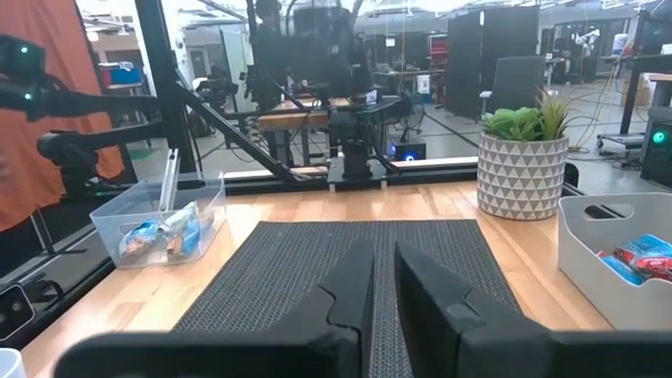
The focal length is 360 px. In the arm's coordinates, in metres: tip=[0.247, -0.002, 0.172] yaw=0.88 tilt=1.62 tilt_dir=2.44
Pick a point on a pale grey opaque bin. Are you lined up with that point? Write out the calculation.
Pale grey opaque bin: pixel (658, 305)
Spot straight below the gripper: below the image
Error right in the image ≈ 0.219 m
Error up in the image ≈ 0.140 m
Image right, in the arm's axes = (cos(yaw), sin(yaw)) = (cos(0.88), sin(0.88)) = (0.637, 0.771)
Image up, in the arm's axes = (-sin(yaw), cos(yaw)) = (-0.771, 0.637)
Move = error right × image right + error up × image up = 0.219 × (0.637, 0.771) + 0.140 × (-0.771, 0.637) = (0.032, 0.258) m
Target = tip + move = (0.247, -0.002) + (0.032, 0.258) = (0.279, 0.256) m
Distance to move = √(0.032² + 0.258²) = 0.260 m
Lined up (within 0.02 m)? 0.260 ≥ 0.02, so no
